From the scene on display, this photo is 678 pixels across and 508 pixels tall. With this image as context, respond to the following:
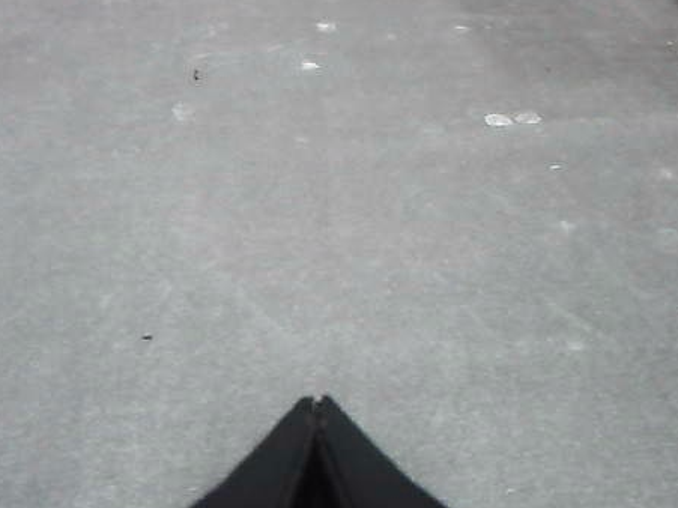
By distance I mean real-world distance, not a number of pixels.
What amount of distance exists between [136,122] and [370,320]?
212 millimetres

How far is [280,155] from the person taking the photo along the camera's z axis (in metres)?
0.38

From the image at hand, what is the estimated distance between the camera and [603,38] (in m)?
0.51

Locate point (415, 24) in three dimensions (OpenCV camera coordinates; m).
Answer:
(0.058, -0.174, 0.529)

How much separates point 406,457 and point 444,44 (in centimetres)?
35.4

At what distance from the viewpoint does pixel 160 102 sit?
42.4 cm

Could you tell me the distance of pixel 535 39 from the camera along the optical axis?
0.51 m

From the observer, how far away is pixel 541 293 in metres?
0.29

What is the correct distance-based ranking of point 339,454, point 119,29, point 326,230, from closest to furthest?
point 339,454 → point 326,230 → point 119,29

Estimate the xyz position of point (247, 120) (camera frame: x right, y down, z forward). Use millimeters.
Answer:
(-55, -79, 409)

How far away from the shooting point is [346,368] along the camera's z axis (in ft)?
0.85

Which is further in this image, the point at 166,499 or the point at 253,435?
the point at 253,435

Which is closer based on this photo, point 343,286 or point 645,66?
point 343,286

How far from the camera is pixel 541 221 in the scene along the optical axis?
1.097ft

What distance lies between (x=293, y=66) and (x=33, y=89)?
0.17 m

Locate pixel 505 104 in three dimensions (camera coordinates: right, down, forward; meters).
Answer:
(0.103, -0.092, 0.430)

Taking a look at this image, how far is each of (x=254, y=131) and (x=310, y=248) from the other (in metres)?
0.12

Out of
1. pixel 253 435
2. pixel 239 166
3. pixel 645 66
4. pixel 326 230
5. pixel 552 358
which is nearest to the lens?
pixel 253 435

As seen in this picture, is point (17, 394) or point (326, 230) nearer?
point (17, 394)

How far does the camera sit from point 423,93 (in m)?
0.44

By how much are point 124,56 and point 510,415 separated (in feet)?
1.21

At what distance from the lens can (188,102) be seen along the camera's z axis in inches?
16.73

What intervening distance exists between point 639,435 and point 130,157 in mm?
282
